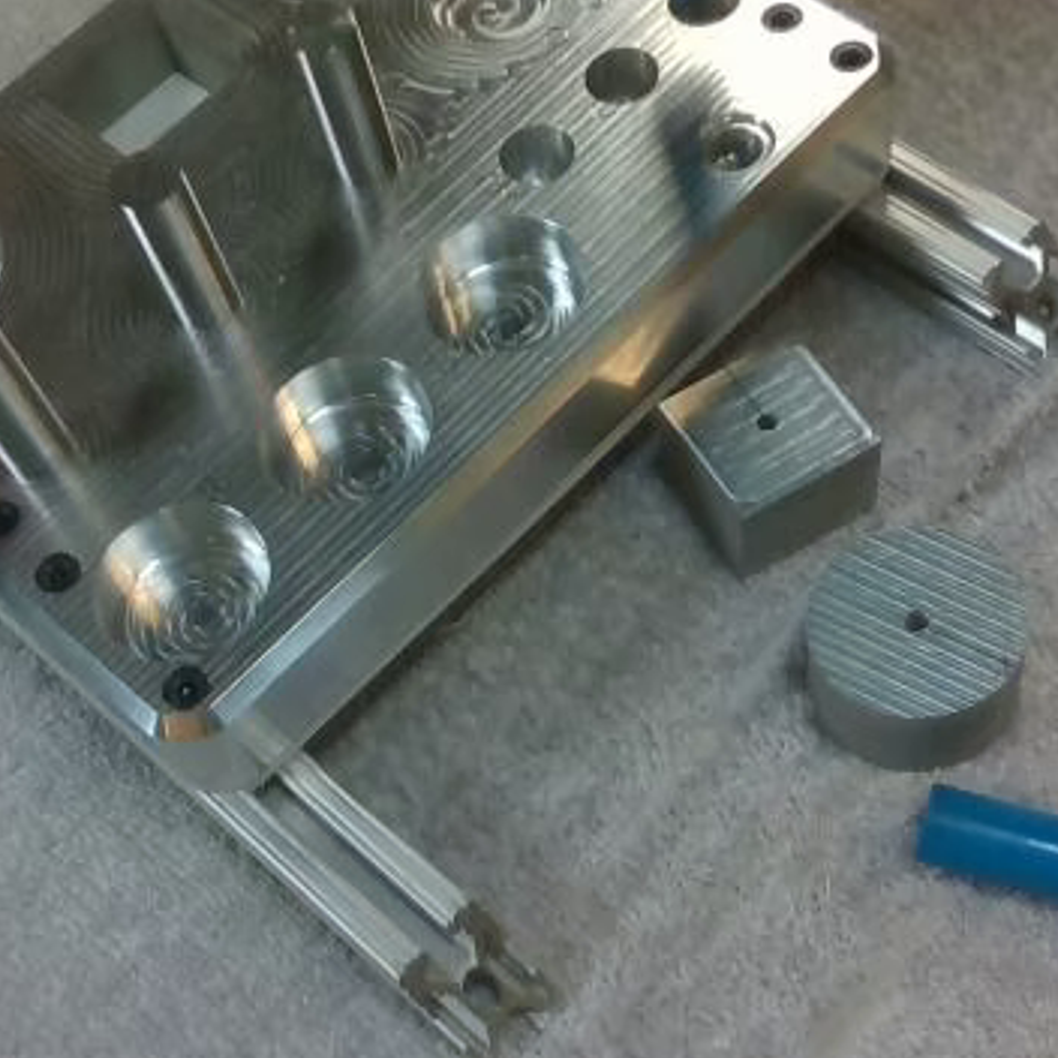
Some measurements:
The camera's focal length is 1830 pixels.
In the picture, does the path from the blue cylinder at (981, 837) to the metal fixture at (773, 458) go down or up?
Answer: up
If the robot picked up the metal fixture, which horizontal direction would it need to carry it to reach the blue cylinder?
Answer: right
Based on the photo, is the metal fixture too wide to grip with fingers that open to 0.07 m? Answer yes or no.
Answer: no
